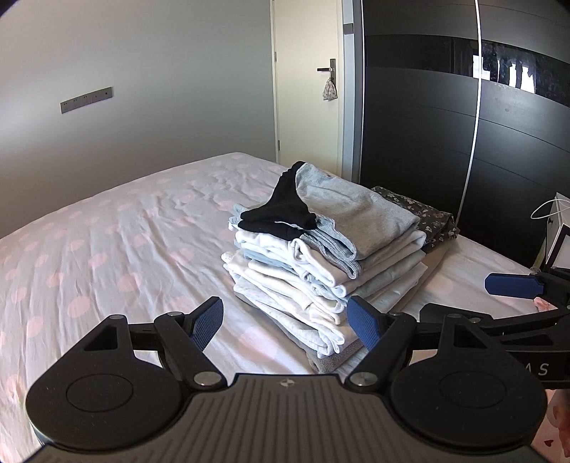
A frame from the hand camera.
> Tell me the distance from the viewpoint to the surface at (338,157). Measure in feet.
6.4
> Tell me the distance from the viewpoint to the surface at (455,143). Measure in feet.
4.1
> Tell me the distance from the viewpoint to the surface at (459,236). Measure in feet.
2.2
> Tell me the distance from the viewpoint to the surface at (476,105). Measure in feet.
3.4
